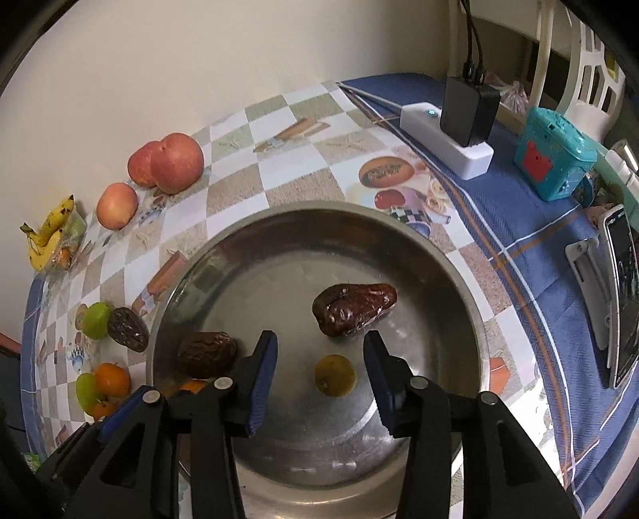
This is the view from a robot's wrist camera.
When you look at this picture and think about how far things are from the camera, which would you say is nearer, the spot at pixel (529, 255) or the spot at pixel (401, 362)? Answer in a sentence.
The nearer one is the spot at pixel (401, 362).
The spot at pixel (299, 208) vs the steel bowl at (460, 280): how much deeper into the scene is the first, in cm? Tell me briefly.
4.6 centimetres more distance.
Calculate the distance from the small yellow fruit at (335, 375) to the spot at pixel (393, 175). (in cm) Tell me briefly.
~17.3 centimetres
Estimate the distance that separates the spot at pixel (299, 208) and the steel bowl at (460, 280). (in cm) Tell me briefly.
Estimated: 12.1 centimetres.
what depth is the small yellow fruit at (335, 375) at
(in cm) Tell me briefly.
13.2 centimetres or so.
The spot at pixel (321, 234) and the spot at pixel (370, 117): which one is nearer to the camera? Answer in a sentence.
The closer one is the spot at pixel (321, 234).
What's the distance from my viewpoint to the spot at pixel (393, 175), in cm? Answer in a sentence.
Its depth is about 20.1 centimetres.
